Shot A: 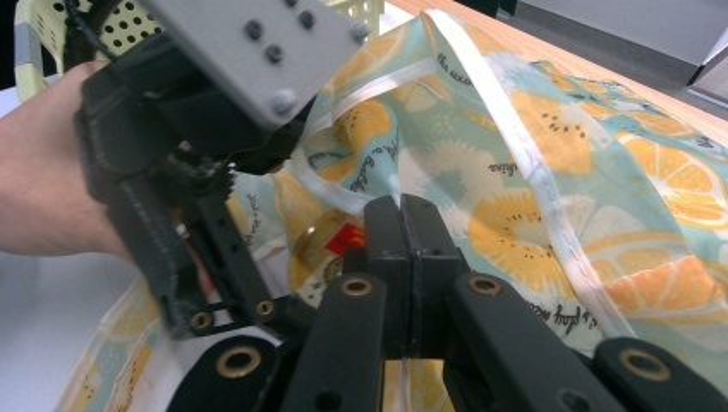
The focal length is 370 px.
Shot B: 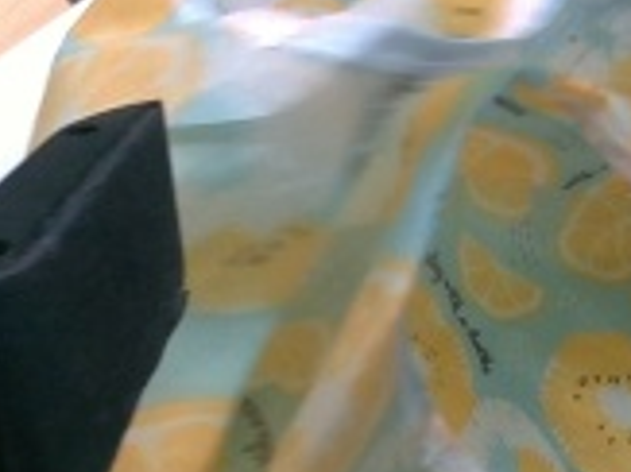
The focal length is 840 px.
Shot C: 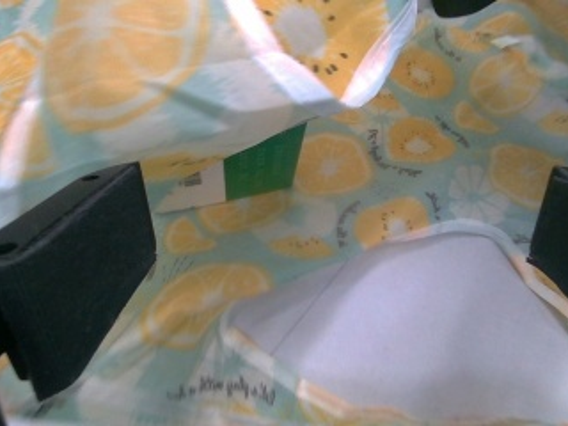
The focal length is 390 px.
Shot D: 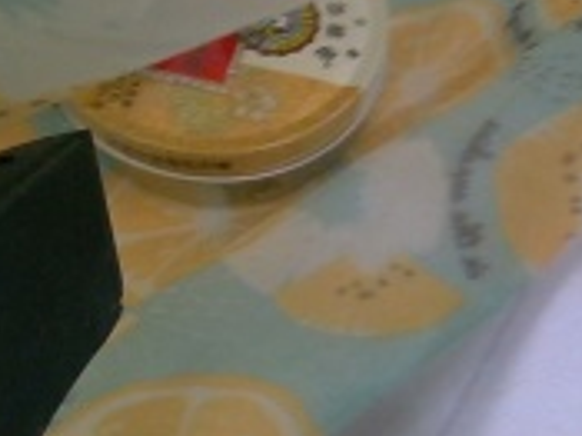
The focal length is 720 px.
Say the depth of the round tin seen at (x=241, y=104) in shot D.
Looks like 16 cm.
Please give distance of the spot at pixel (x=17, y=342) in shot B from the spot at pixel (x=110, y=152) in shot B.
They're about 3 cm apart.
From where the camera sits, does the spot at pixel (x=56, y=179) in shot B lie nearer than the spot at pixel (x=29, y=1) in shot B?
Yep.
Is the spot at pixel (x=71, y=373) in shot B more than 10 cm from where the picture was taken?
Nope.
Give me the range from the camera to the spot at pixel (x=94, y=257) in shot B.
Somewhere near 9 cm.
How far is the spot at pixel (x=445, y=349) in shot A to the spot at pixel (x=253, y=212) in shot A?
About 21 cm.
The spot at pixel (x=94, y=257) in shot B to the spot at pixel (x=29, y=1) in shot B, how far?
I get 43 cm.
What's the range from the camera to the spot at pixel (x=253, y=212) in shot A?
The camera is 26 cm from the spot at pixel (x=253, y=212) in shot A.
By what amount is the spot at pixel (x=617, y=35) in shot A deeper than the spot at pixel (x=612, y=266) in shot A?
That's about 133 cm.
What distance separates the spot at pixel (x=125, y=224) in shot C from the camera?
8 cm or so.
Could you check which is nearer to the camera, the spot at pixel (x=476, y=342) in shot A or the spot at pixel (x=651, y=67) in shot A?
The spot at pixel (x=476, y=342) in shot A is closer.
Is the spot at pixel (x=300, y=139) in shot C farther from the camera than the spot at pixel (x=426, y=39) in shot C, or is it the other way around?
It would be the spot at pixel (x=426, y=39) in shot C.
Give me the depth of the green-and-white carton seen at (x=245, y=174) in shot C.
The green-and-white carton seen at (x=245, y=174) in shot C sits about 20 cm away.
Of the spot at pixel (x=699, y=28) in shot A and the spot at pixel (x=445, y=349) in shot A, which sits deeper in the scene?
The spot at pixel (x=699, y=28) in shot A.
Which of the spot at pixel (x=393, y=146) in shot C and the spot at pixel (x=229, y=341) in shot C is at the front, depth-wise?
It's the spot at pixel (x=229, y=341) in shot C.
